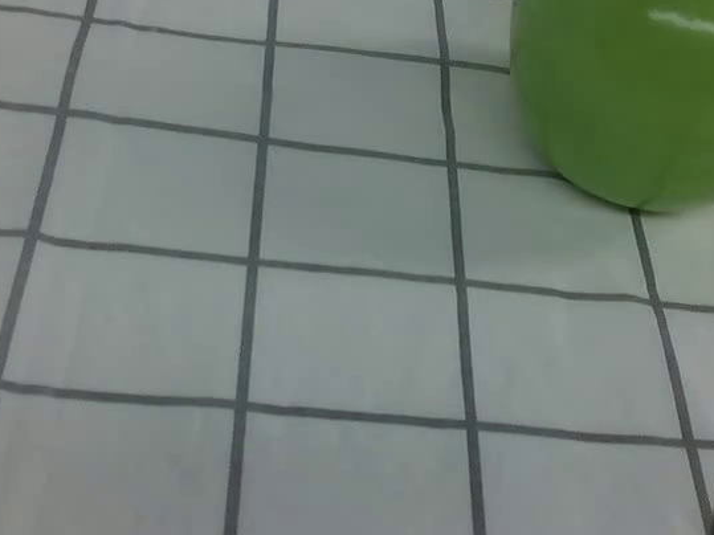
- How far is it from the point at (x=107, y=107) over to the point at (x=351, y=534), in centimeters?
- I get 12.9 centimeters.
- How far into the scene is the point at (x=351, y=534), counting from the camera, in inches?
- 9.1 inches, roughly.
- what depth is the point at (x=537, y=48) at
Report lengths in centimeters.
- 28.2 centimeters or so.
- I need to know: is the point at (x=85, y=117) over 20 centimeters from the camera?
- yes
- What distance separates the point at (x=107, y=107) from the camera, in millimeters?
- The depth is 298 millimeters.
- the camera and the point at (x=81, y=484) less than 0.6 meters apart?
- yes
